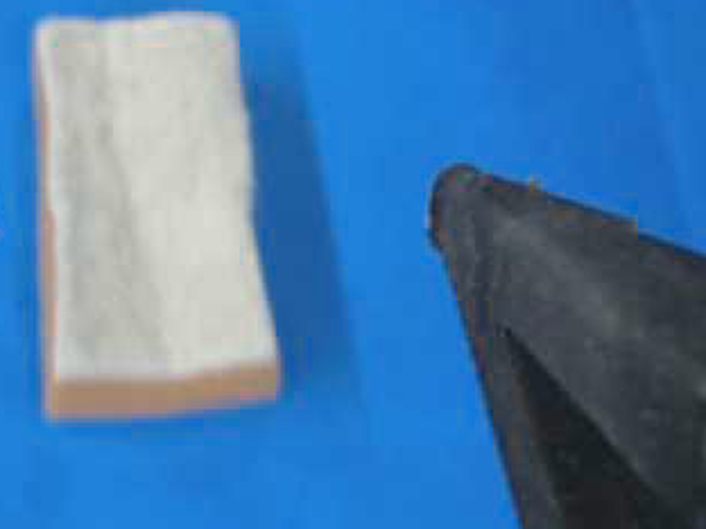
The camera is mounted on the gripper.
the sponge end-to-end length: 4 in.
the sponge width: 2 in.
